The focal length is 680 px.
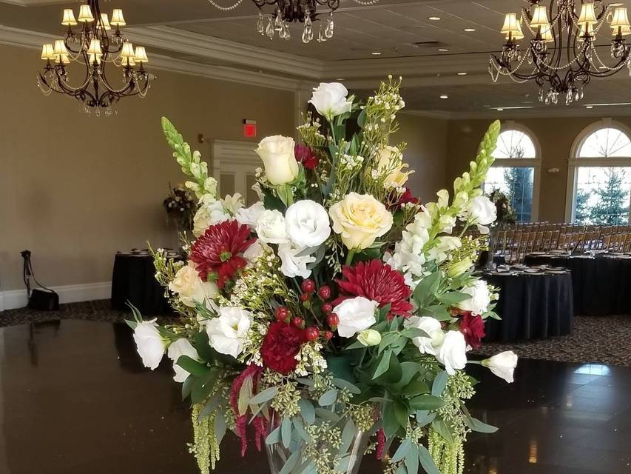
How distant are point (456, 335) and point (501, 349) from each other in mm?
6390

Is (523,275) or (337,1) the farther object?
(523,275)

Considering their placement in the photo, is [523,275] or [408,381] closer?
[408,381]

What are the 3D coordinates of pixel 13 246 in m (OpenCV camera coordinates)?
(-4.19, 0.14, 9.48)

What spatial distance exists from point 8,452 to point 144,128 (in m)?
7.82

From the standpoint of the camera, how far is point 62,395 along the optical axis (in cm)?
515

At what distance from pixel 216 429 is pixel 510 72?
21.4ft

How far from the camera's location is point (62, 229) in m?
10.1

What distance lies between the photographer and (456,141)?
21.2 metres

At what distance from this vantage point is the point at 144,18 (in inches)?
323

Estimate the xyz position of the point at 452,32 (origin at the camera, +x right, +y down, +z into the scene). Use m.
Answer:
(1.99, -2.98, 9.98)

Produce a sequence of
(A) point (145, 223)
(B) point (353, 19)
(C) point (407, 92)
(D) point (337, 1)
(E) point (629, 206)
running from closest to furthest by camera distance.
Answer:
(D) point (337, 1) → (B) point (353, 19) → (A) point (145, 223) → (C) point (407, 92) → (E) point (629, 206)

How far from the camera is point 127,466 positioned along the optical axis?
370cm

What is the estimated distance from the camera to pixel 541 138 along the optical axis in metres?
20.1

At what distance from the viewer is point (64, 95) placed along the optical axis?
9.90 meters

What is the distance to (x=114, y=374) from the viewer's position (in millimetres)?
5753

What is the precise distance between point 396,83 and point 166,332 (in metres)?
0.65

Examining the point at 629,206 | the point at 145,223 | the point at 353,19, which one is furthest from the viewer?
the point at 629,206

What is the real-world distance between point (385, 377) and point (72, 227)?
978 centimetres

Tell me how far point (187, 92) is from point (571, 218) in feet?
41.5

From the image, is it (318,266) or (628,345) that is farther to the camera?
(628,345)

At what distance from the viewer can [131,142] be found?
10.9m

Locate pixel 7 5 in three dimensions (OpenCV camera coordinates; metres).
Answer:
(-3.46, -2.59, 7.67)
